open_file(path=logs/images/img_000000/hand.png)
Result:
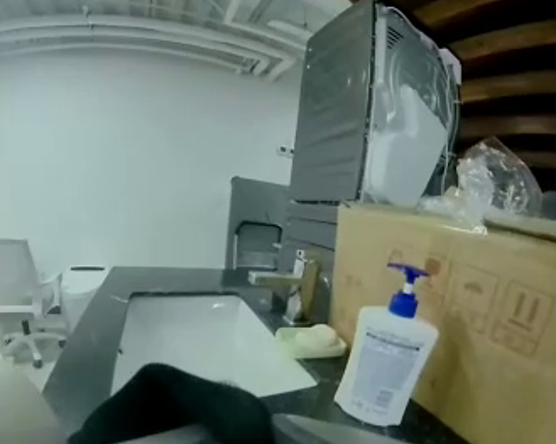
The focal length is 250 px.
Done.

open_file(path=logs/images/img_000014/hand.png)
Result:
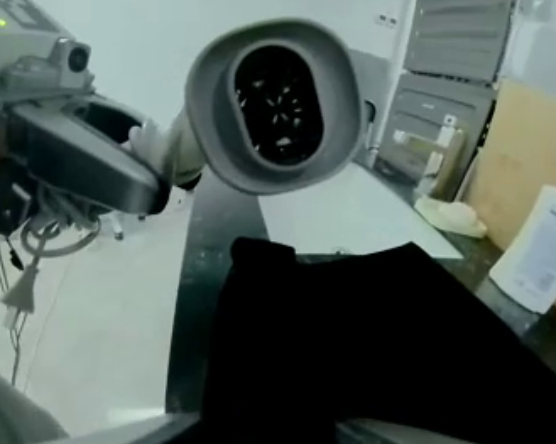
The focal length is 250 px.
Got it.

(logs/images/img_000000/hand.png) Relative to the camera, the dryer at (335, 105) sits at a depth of 1.02 m.
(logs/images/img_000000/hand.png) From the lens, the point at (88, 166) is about 2.05 m away.
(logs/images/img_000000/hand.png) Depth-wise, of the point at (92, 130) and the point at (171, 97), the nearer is the point at (92, 130).
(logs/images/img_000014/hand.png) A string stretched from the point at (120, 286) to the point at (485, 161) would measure 1.67 m.
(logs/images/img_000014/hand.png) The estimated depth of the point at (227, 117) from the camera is 0.09 m.
